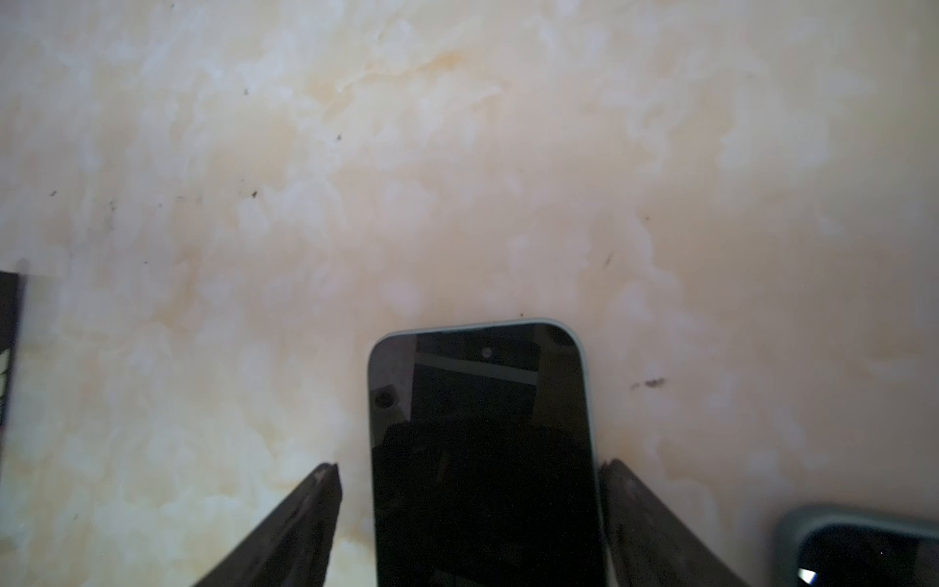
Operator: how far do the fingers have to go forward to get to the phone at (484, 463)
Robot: 7 mm
